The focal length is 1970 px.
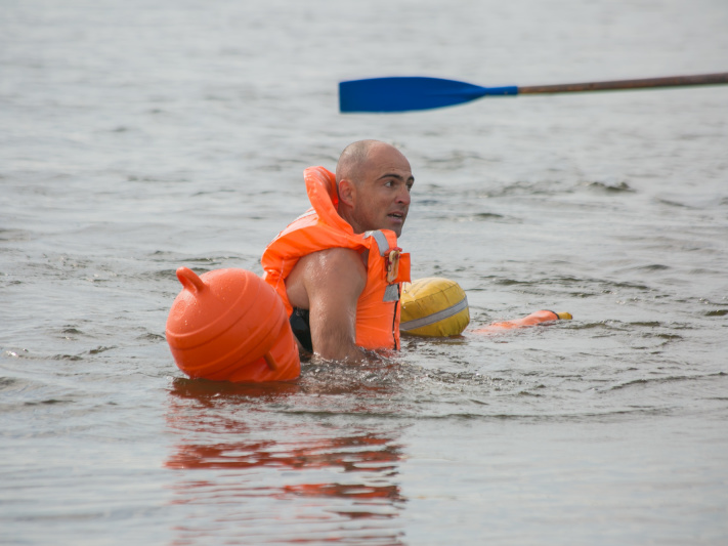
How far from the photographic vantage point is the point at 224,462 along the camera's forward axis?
813cm

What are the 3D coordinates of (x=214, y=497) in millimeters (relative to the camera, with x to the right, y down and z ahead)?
(-553, 830, 7284)

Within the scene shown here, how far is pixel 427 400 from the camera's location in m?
10.4

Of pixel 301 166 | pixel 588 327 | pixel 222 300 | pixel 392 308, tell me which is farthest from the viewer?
pixel 301 166

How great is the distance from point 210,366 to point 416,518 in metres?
3.39

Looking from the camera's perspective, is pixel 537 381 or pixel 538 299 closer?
pixel 537 381

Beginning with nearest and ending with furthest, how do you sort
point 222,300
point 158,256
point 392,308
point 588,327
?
1. point 222,300
2. point 392,308
3. point 588,327
4. point 158,256

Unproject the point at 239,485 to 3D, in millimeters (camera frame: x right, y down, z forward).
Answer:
(-480, 814, 7562)

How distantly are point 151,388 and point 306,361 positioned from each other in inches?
51.8

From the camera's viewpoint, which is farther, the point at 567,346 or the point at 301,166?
the point at 301,166

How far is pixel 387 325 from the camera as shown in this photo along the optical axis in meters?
11.9

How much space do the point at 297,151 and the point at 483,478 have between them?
2576 centimetres

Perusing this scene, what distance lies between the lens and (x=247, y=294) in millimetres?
9999

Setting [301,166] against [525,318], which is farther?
[301,166]

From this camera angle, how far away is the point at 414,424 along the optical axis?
370 inches

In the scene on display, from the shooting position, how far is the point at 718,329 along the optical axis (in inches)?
563

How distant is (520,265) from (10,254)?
4.85m

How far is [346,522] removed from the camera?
6.80 metres

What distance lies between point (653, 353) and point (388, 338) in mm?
1926

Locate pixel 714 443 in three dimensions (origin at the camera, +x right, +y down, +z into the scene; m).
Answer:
(1.57, 0.76, 8.85)

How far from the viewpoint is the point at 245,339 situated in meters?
10.1

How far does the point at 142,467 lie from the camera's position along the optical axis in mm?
7967

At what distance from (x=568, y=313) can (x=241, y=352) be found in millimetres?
5436
